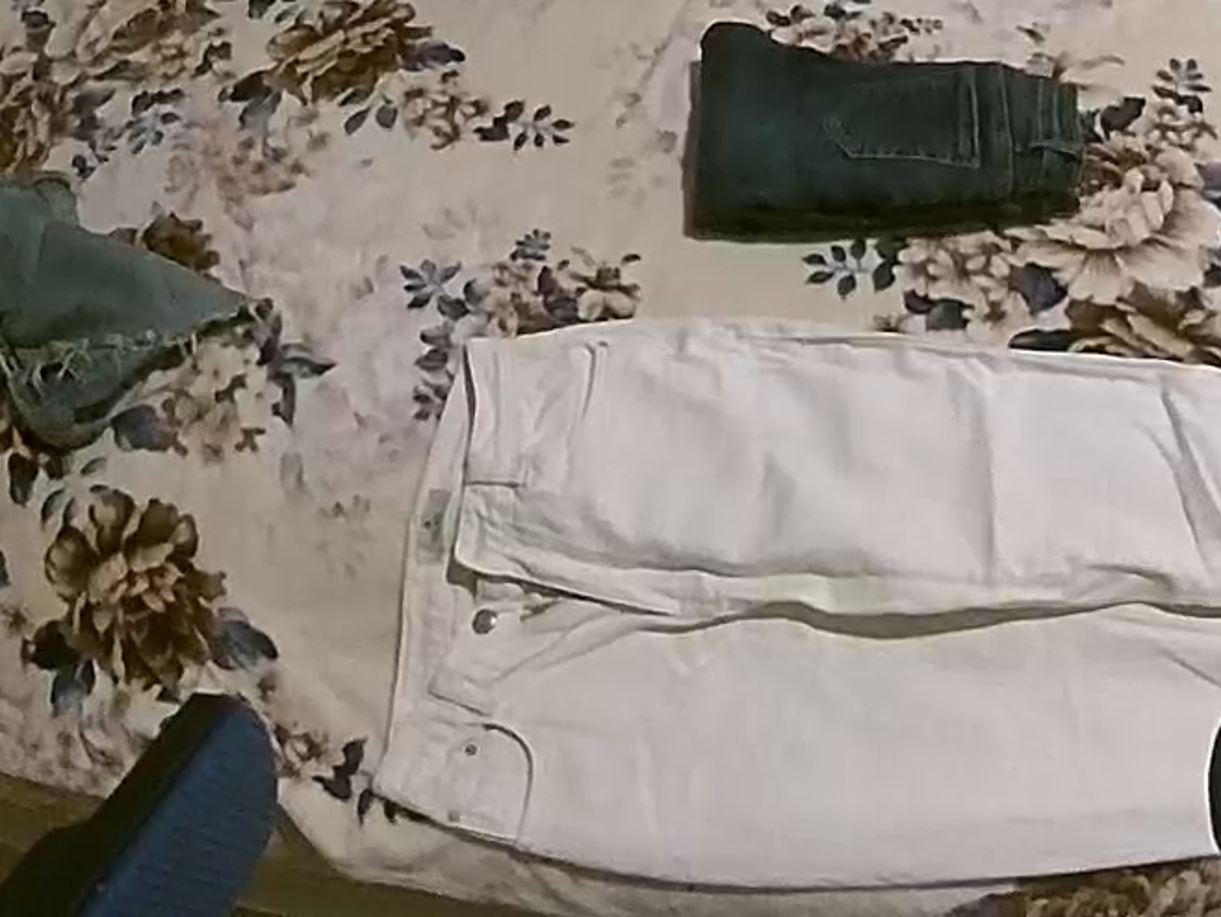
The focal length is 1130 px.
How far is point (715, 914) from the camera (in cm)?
63.4
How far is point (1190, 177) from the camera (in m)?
0.88
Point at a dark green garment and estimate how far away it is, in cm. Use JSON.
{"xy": [804, 143], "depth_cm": 86.9}
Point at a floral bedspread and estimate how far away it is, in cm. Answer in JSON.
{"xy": [381, 67], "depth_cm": 100.1}
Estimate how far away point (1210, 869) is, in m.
0.62
